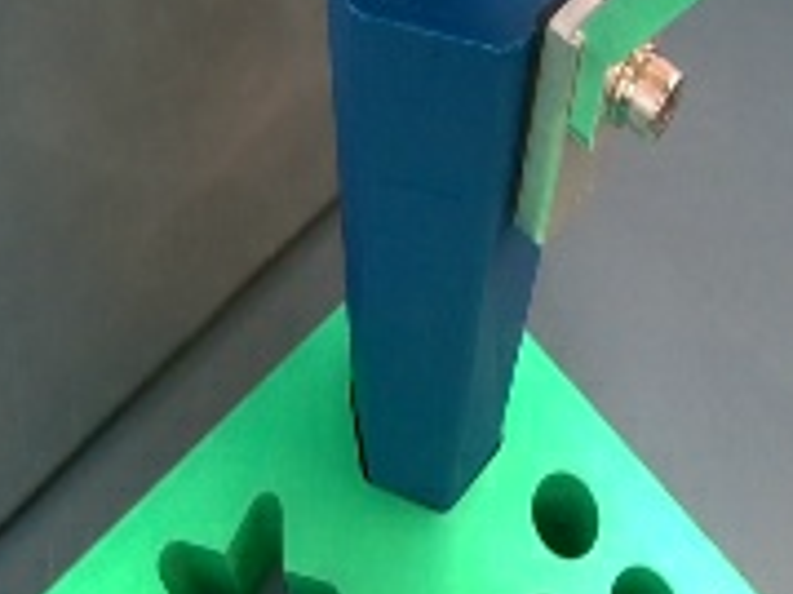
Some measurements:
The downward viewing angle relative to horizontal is 58°.
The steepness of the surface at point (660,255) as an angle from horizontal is 0°.
